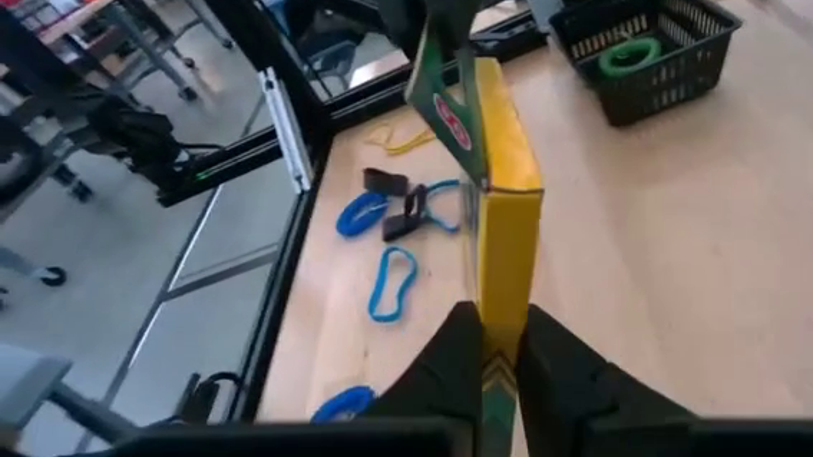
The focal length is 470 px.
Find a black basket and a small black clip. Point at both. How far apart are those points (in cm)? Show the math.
Black basket: pixel (670, 16), depth ≈ 42.2 cm
Small black clip: pixel (387, 184), depth ≈ 44.2 cm
Offset in the image plane ≈ 30.0 cm
Depth offset = 44.2 − 42.2 = 2.0 cm
Total distance = √(offset in the image plane² + depth offset²) = √(30.0² + 2.0²) = 30.1 cm
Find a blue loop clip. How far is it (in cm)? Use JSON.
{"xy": [383, 318], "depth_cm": 34.8}
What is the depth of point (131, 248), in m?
2.806
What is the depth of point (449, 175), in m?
0.445
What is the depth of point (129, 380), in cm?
192.5
